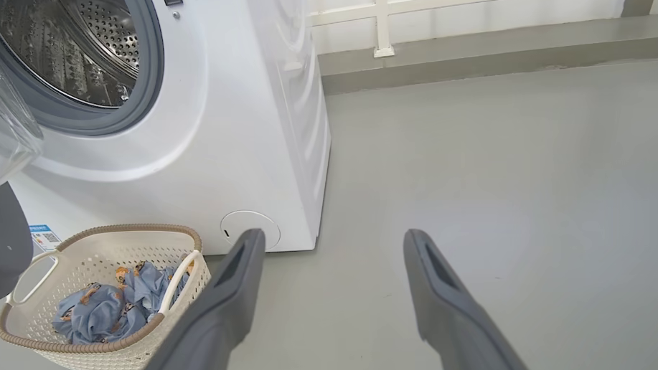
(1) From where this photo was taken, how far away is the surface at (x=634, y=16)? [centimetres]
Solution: It's roughly 121.4 cm from the lens.
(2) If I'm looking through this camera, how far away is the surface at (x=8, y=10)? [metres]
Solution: It's 0.529 m away.
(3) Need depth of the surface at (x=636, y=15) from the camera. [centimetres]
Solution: I'd say 121.2 cm.
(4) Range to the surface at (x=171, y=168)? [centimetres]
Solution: 54.7 cm.
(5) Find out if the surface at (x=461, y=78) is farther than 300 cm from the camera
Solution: No
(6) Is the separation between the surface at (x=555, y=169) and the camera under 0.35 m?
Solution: No
